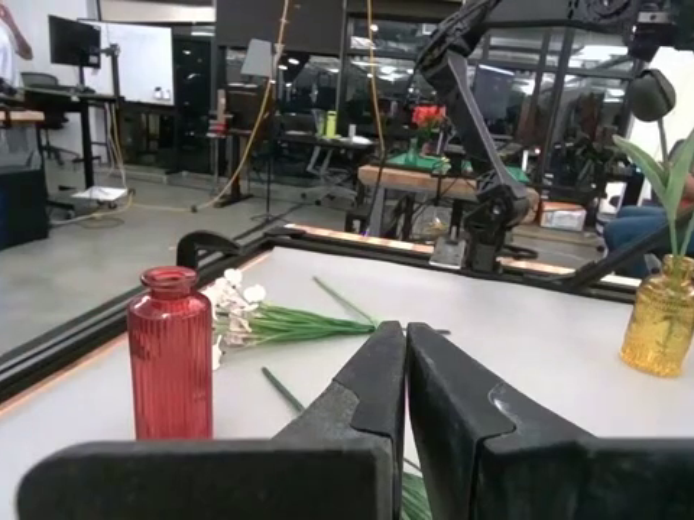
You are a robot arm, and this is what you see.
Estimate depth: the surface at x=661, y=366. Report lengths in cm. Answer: The surface at x=661, y=366 sits about 49.9 cm away.
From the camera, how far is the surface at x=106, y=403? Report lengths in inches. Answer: Roughly 15.0 in from the viewpoint.
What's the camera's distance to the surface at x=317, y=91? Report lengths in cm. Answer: 479.1 cm.
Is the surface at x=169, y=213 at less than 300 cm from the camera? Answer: no
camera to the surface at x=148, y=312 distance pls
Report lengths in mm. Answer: Roughly 287 mm from the viewpoint.
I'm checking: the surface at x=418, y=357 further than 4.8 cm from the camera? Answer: yes
